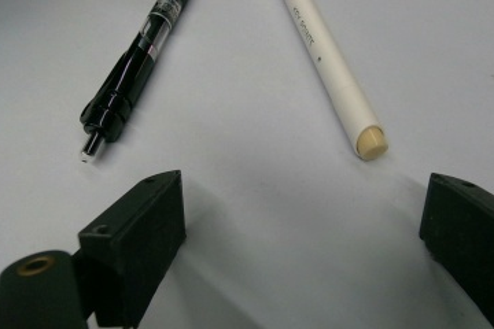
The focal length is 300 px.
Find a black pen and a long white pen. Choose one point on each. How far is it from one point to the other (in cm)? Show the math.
Black pen: pixel (106, 113), depth: about 11.5 cm
Long white pen: pixel (353, 107), depth: about 11.5 cm
Offset across the image: about 9.5 cm
Depth offset = 11.5 - 11.5 = 0.0 cm
Distance = sqrt(offset across the image^2 + depth offset^2) = sqrt(9.5^2 + 0.0^2) = 9.5 cm
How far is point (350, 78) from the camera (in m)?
0.12
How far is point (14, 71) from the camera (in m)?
0.14
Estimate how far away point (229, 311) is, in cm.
9.1
